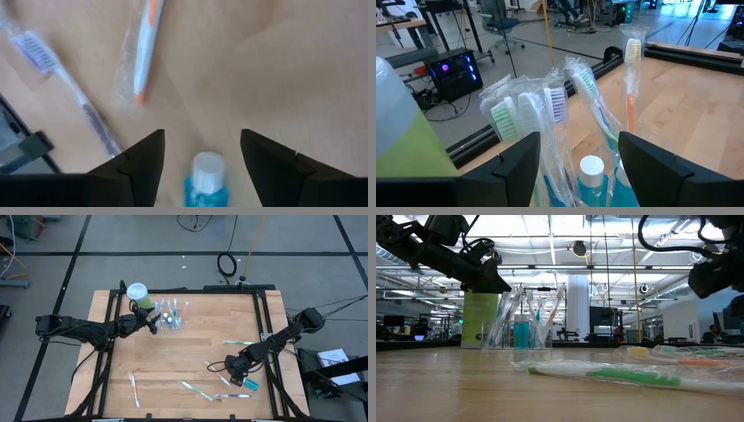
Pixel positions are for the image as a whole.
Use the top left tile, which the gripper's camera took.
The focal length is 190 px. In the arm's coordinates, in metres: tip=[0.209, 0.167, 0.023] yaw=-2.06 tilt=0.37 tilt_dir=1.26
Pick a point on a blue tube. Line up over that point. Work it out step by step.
Blue tube: pixel (205, 178)
Going straight down, the gripper lands at: (215, 113)
Offset right in the picture ~ 0.000 m
Offset up in the picture ~ -0.047 m
Picture right, in the arm's axes = (cos(yaw), sin(yaw)) = (cos(-2.06), sin(-2.06)) = (-0.470, -0.883)
Picture up, in the arm's axes = (-sin(yaw), cos(yaw)) = (0.883, -0.470)
Move = offset right * picture right + offset up * picture up = 0.000 * (-0.470, -0.883) + (-0.047) * (0.883, -0.470) = (-0.042, 0.022) m
Goal = tip + move = (0.209, 0.167) + (-0.042, 0.022) = (0.167, 0.189) m
Distance to move = sqrt((-0.042)**2 + 0.022**2) = 0.047 m
Lined up to begin with (within 0.02 m)? 0.047 >= 0.02, so no
